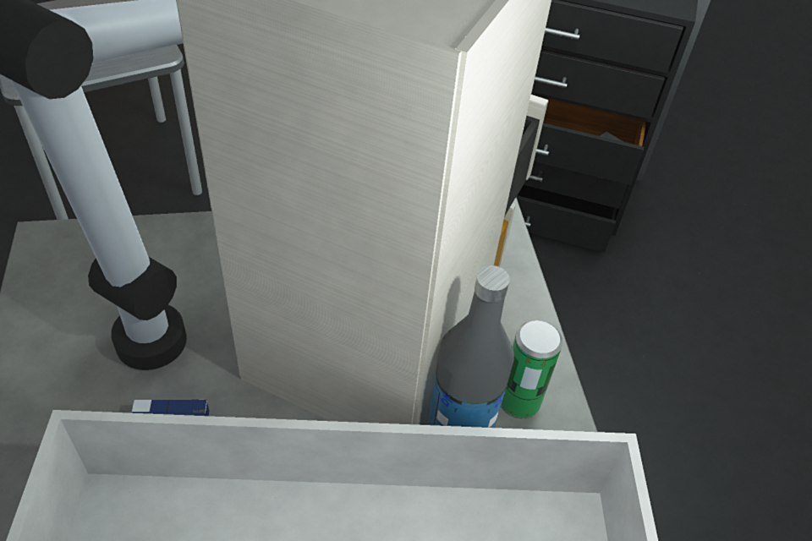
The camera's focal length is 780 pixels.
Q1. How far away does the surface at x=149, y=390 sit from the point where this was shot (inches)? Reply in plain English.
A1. In this image, the depth of the surface at x=149, y=390 is roughly 38 inches.

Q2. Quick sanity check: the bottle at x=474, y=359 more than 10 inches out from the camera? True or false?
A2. True

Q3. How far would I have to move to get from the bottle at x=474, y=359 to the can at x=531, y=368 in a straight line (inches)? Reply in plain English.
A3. The direct distance between the bottle at x=474, y=359 and the can at x=531, y=368 works out to 6 inches.

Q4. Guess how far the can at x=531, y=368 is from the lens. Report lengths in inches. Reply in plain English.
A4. The can at x=531, y=368 is at a depth of 35 inches.

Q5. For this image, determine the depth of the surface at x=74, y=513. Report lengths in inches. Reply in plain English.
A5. The surface at x=74, y=513 is at a depth of 33 inches.

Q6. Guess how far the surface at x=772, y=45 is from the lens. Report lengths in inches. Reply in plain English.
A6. Seen from the camera, the surface at x=772, y=45 lies at a depth of 123 inches.

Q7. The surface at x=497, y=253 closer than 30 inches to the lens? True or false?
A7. False

